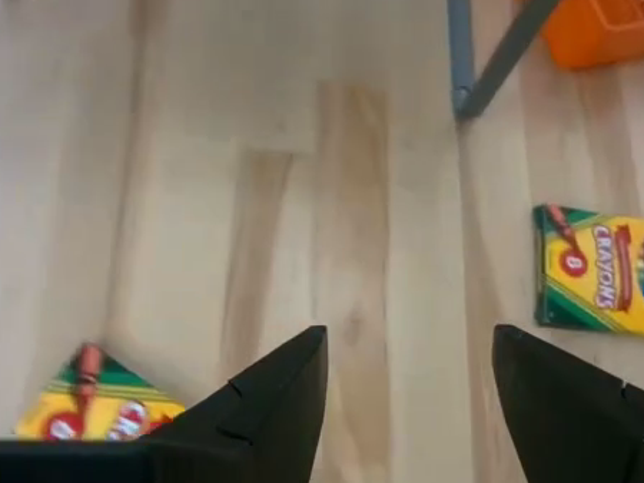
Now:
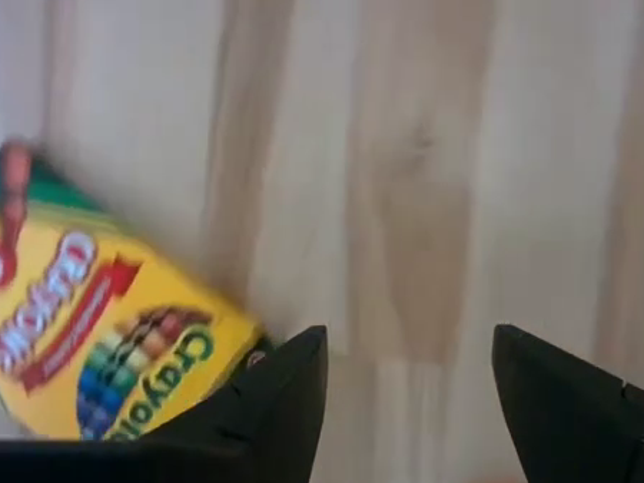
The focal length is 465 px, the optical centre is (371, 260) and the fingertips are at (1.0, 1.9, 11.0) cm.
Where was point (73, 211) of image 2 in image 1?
[130, 389]
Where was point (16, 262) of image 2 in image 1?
[84, 428]
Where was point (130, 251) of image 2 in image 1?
[172, 411]
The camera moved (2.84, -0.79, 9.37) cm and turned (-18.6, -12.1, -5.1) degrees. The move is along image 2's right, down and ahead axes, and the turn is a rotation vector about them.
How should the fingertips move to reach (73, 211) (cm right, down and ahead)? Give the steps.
Same point in image 1: (130, 389)
Lens distortion: small
Corrected for the turn = (130, 389) rotated by (18.6, 12.1, 5.1) degrees = (246, 215)
Parallax in x = 246 - 73 = 173 px
Pixels from centre = 246 - 371 = -125 px
Depth = (focal length * move right - pixels from centre * move ahead) / parallax = (465 * 2.84 - (-125) * 9.37) / 173 = (1320.6 - (-1171.25)) / 173 = 2491.85 / 173 = 14.4 cm
Right of the camera = (x - centre x) * depth / focal length = (73 - 371) * 14.4 / 465 = -9.2 cm
Down from the camera = (y - centre y) * depth / focal length = (211 - 260) * 14.4 / 465 = -1.5 cm
Offset = (right, down, depth) - fingertips = (-9.2, -1.5, 14.4) - (1.0, 1.9, 11.0) = (-10.2, -3.4, 3.4) cm
If I closed now, would that point be between the fingertips? no
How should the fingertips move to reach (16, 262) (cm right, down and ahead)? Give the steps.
Same point in image 1: (84, 428)
Lens distortion: small
Corrected for the turn = (84, 428) rotated by (18.6, 12.1, 5.1) degrees = (211, 244)
Parallax in x = 211 - 16 = 195 px
Pixels from centre = 211 - 371 = -160 px
Depth = (focal length * move right - pixels from centre * move ahead) / parallax = (465 * 2.84 - (-160) * 9.37) / 195 = (1320.6 - (-1499.2)) / 195 = 2819.8 / 195 = 14.5 cm
Right of the camera = (x - centre x) * depth / focal length = (16 - 371) * 14.5 / 465 = -11.1 cm
Down from the camera = (y - centre y) * depth / focal length = (262 - 260) * 14.5 / 465 = 0.1 cm
Offset = (right, down, depth) - fingertips = (-11.1, 0.1, 14.5) - (1.0, 1.9, 11.0) = (-12.1, -1.8, 3.5) cm
If I closed now, would that point be between the fingertips? no
